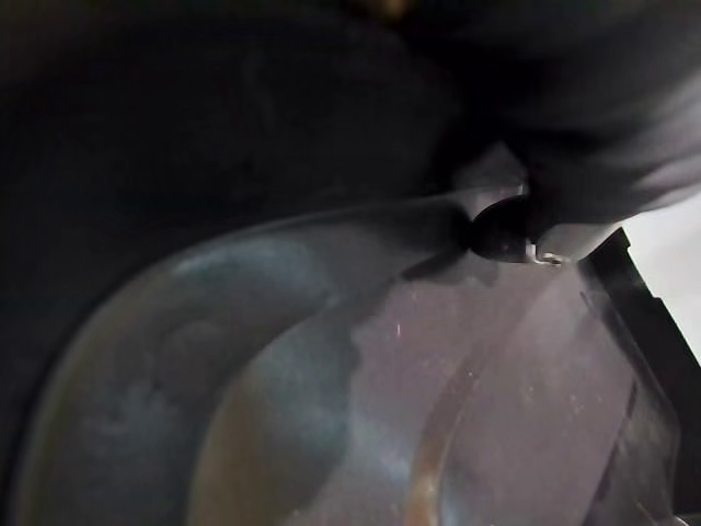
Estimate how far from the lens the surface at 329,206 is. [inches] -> Estimated at 3.5 in.
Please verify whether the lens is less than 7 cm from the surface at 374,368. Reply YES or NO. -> NO.
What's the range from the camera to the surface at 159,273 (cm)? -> Around 6.8 cm.
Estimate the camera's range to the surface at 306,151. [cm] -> Approximately 8.1 cm.
